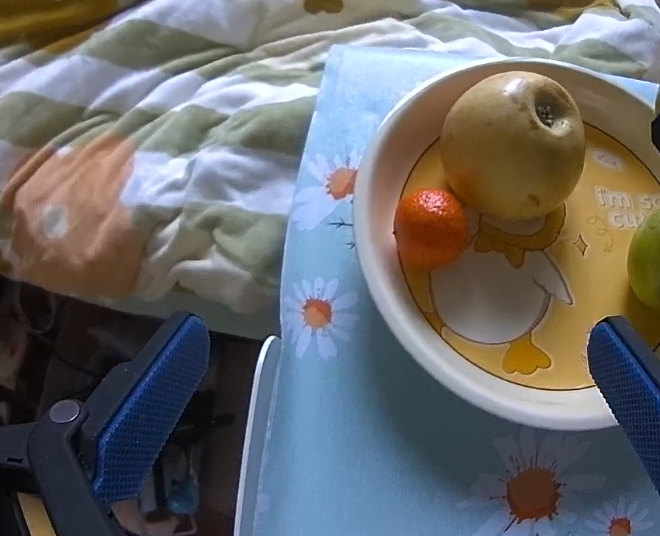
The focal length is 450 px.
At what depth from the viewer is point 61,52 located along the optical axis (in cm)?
53.8

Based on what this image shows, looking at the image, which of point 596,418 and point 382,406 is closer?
point 596,418

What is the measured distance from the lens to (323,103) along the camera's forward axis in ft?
0.870

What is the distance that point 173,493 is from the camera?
63.9 cm

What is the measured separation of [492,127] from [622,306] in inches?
4.48

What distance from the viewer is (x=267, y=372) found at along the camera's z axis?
0.183 m

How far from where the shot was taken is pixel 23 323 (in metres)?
0.786

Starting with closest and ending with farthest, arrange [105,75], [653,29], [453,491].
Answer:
[453,491] < [653,29] < [105,75]

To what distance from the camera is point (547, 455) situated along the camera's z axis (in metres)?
0.178

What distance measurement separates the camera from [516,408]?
0.511 feet

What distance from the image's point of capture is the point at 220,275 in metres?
0.432

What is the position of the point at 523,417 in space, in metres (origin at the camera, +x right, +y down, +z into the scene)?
(0.070, 0.059, 0.154)

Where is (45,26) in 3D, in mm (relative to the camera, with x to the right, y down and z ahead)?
(-461, -337, 525)

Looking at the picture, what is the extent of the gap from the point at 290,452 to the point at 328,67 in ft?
0.758

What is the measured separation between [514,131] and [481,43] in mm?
394

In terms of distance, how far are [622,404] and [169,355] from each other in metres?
0.104

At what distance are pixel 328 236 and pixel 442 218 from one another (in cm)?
6.6

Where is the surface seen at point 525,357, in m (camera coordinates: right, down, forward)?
(0.086, 0.044, 0.190)

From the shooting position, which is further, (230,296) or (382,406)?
(230,296)

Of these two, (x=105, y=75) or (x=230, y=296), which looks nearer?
(x=230, y=296)

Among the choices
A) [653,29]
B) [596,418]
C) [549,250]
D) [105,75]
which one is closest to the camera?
[596,418]

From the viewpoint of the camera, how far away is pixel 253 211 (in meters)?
0.433

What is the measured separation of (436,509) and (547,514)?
2.02 inches
